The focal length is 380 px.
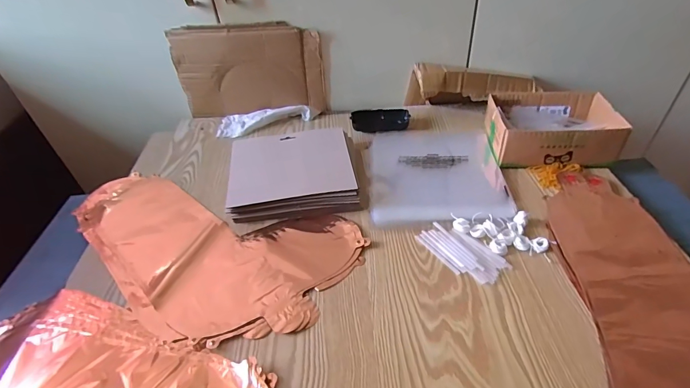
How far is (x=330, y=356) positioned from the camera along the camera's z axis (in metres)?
0.415

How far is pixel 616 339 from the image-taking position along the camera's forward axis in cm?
40.3

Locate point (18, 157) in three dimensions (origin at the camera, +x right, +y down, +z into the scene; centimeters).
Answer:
(-82.4, -9.3, 95.8)

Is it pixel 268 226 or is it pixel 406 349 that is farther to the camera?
pixel 268 226

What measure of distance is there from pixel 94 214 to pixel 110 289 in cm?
18.6

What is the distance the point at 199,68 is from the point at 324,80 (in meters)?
0.246

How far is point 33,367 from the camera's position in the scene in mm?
427

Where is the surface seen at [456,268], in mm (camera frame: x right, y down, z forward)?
(143, 94, 485)

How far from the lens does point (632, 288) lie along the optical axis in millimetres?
447

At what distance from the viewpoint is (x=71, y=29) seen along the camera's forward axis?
3.024 ft

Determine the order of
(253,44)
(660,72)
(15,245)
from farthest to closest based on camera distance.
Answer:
(15,245) → (660,72) → (253,44)

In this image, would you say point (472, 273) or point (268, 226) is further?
point (268, 226)

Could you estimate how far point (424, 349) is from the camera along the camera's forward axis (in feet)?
1.353

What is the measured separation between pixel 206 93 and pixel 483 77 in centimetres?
56.1

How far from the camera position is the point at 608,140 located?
1.895 feet

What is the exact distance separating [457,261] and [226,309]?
0.296 m

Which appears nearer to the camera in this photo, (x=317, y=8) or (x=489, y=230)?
(x=489, y=230)

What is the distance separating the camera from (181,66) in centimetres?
74.9

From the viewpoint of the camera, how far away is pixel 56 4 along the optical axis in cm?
88.3

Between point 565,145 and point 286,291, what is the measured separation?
18.72 inches

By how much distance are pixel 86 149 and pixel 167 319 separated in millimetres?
766

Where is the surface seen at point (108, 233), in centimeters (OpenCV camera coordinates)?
(-37.0, 6.1, 59.5)

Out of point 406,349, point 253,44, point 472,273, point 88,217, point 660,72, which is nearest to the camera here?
point 406,349
